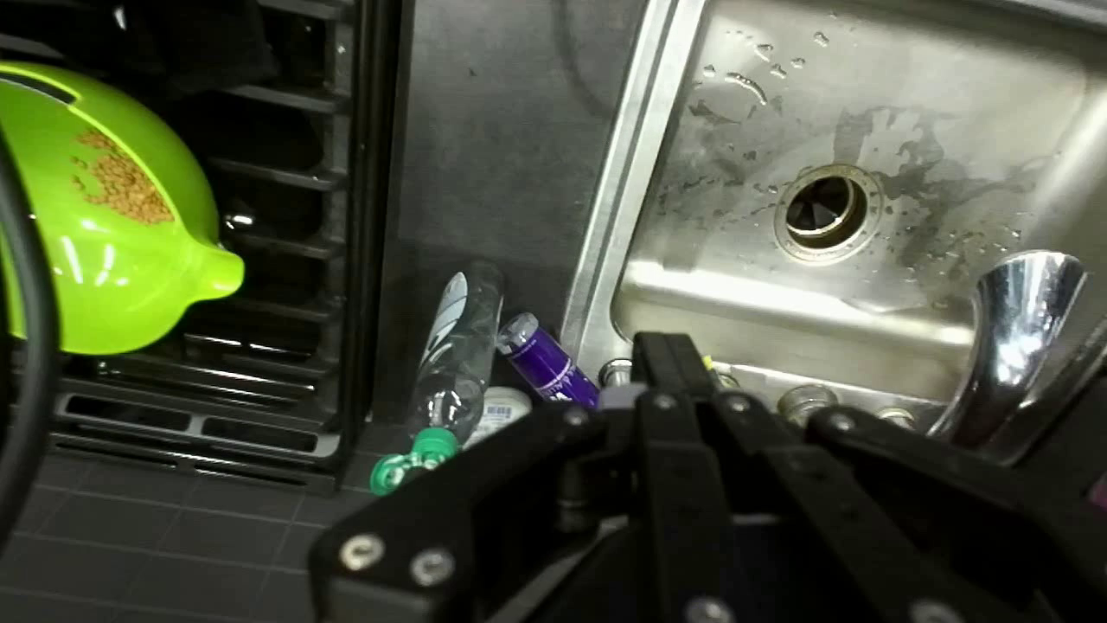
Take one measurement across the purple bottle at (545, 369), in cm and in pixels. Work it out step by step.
Real size ≈ 4.4 cm
Edges: (530, 383), (565, 353)
Size in the image = √((565 − 530)² + (383 − 353)²) = 46 px
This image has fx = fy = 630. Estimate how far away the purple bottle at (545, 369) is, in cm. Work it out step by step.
Distance from the camera = focal length × real size / size in the image = 630 × 4.4 / 46 = 60.3 cm
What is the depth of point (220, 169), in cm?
46.1
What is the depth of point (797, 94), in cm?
63.6
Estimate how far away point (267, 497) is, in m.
0.592
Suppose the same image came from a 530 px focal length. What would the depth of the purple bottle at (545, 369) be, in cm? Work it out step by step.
Distance from the camera = focal length × real size / size in the image = 530 × 4.4 / 46 = 50.7 cm
